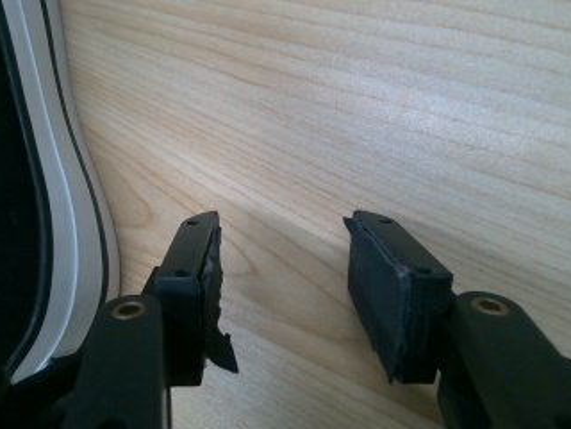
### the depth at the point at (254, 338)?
4.5 in from the camera.

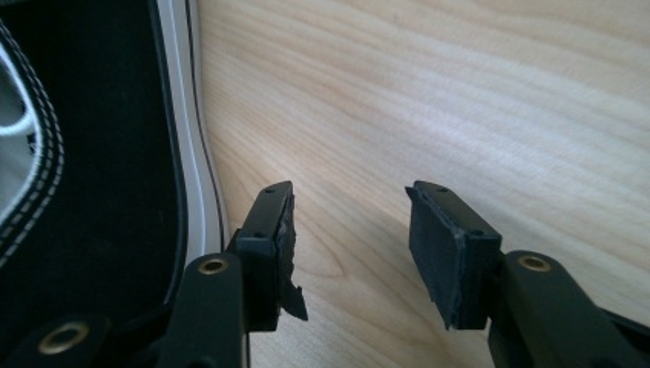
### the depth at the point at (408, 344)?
4.5 in from the camera.

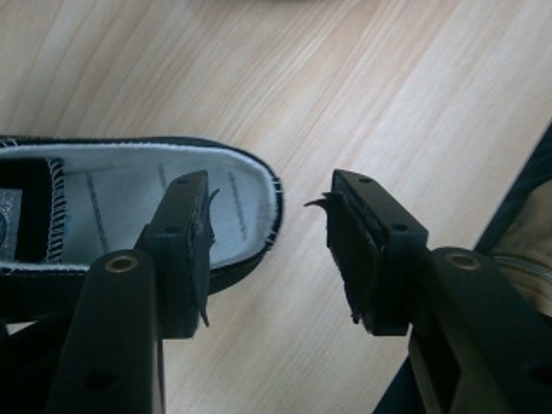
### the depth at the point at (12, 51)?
6.4 in from the camera.

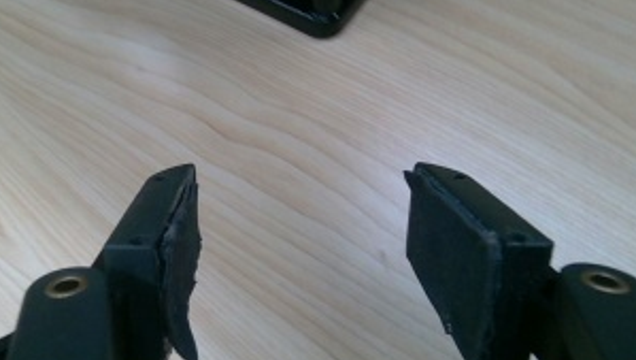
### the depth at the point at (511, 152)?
9.0 in from the camera.

